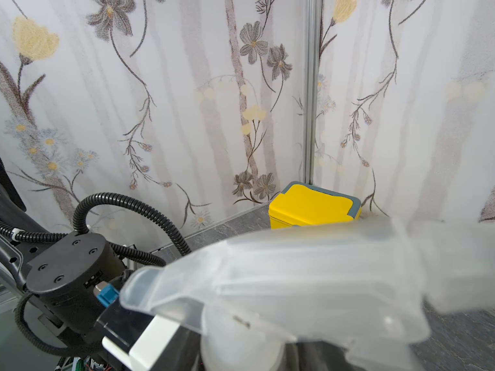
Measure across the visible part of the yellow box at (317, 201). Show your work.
Real span ≈ 23.0 cm
Opposite edges: (269, 206), (356, 198)
Span in pixels = √((356 − 269)² + (206 − 198)²) = 87 px
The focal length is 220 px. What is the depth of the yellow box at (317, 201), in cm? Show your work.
Depth = focal length × real span ÷ span in pixels = 220 × 23.0 ÷ 87 = 58.2 cm
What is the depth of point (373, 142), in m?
0.640
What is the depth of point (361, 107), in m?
0.643
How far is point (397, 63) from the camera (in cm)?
52.6
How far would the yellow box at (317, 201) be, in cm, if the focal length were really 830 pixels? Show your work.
Depth = focal length × real span ÷ span in pixels = 830 × 23.0 ÷ 87 = 219.4 cm
